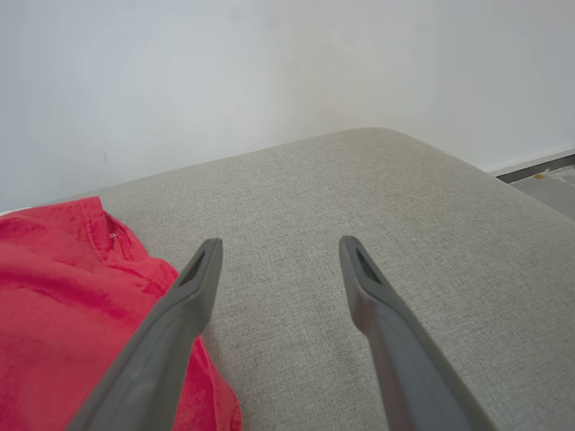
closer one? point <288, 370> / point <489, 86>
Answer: point <288, 370>
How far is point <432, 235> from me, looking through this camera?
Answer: 22.7 cm
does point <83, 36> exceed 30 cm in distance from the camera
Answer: yes
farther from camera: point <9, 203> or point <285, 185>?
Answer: point <9, 203>
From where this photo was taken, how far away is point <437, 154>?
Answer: 36.0 cm
